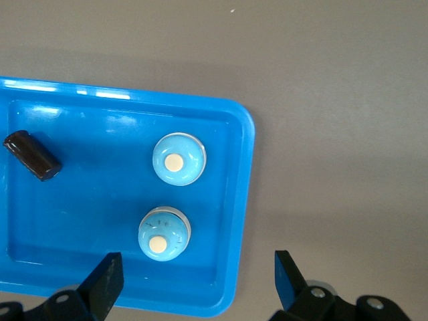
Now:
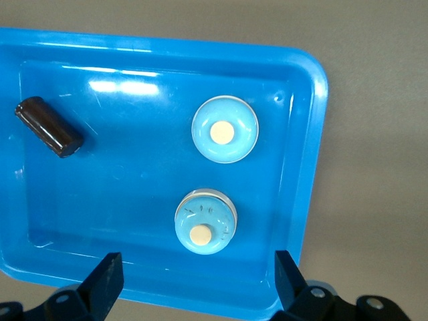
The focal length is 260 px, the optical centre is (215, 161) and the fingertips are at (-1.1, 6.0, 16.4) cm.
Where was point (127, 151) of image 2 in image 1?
[99, 175]
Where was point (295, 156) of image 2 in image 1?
[233, 180]
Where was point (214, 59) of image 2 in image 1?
[168, 106]
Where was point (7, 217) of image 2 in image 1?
out of view
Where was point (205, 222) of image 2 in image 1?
[162, 233]
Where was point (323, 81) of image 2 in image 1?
[251, 125]
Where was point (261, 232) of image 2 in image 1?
[210, 241]
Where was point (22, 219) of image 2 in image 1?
[3, 235]
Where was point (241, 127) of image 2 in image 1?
[189, 158]
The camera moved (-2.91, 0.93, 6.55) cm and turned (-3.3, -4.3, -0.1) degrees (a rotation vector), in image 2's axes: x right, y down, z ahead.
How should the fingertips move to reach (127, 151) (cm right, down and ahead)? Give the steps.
Match in image 1: (99, 175)
Lens distortion: small
Without the rotation = (99, 175) rotated by (3.3, 4.3, 0.1) degrees = (122, 160)
Parallax in y = 160 - 151 = 9 px, too small to triangulate
Depth: about 27.5 cm
Right of the camera = (x - centre x) * depth / focal length = (127 - 215) * 27.5 / 260 = -9.3 cm
Down from the camera = (y - centre y) * depth / focal length = (151 - 161) * 27.5 / 260 = -1.1 cm
From the fingertips = (right, down, depth) - fingertips = (-9.3, -1.1, 27.5) - (-1.1, 6.0, 16.4) = (-8.2, -7.1, 11.1) cm
Between the fingers? no
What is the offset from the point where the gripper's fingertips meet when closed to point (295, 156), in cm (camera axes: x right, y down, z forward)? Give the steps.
Match in image 1: (233, 180)
Lens distortion: small
Without the rotation = (233, 180) rotated by (3.3, 4.3, 0.1) degrees = (253, 165)
Parallax in x = 253 - 295 = -42 px
Pixels from centre = 253 - 215 = 38 px
Depth = (focal length * move right - pixels from centre * move ahead) / parallax = (260 * (-2.91) - 38 * 6.55) / (-42) = (-756.6 - 248.9) / (-42) = -1005.5 / (-42) = 23.9 cm
Right of the camera = (x - centre x) * depth / focal length = (295 - 215) * 23.9 / 260 = 7.4 cm
Down from the camera = (y - centre y) * depth / focal length = (156 - 161) * 23.9 / 260 = -0.5 cm
From the fingertips = (right, down, depth) - fingertips = (7.4, -0.5, 23.9) - (-1.1, 6.0, 16.4) = (8.5, -6.5, 7.5) cm
Between the fingers? no
